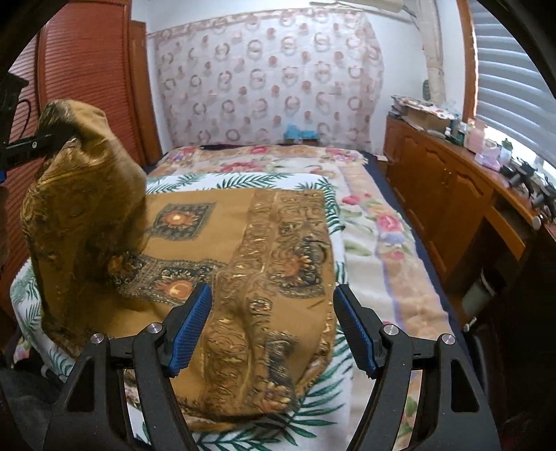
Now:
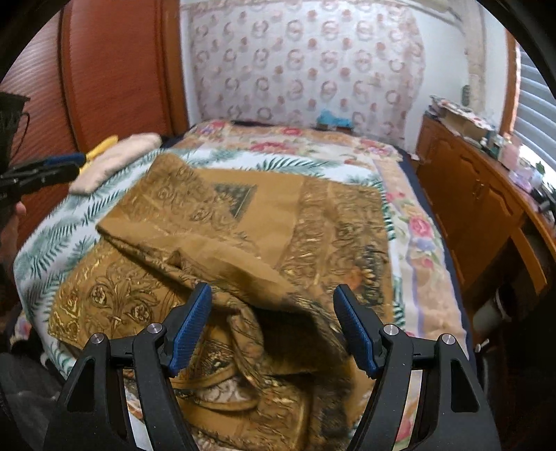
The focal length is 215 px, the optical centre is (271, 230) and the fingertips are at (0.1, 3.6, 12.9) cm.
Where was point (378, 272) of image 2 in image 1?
[315, 257]
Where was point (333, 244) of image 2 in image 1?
[277, 240]
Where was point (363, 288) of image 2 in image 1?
[302, 272]
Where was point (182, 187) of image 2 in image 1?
[152, 210]
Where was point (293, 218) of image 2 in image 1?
[244, 224]
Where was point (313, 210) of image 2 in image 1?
[261, 215]
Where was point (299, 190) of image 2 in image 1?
[250, 200]
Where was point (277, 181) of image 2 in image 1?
[232, 195]
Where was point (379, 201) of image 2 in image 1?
[321, 200]
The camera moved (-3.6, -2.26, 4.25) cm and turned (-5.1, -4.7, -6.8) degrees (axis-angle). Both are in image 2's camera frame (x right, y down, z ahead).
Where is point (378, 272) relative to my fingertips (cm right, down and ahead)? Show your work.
In image 1: (315, 257)
Lens distortion: too large to triangulate
Depth by eye: about 17.6 cm
Right of the camera: about 9.8 cm
Down from the camera: about 3.8 cm
Offset = (right, down, depth) - fingertips = (9.8, 3.8, 17.6) - (0.1, 3.6, 12.9) = (9.7, 0.2, 4.7) cm
Between the fingers? no
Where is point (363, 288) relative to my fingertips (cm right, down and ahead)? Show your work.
In image 1: (302, 272)
Lens distortion: too large to triangulate
Depth by eye: about 17.1 cm
Right of the camera: about 8.1 cm
Down from the camera: about 5.1 cm
Offset = (right, down, depth) - fingertips = (8.1, 5.1, 17.1) - (0.1, 3.6, 12.9) = (8.0, 1.5, 4.2) cm
Between the fingers? no
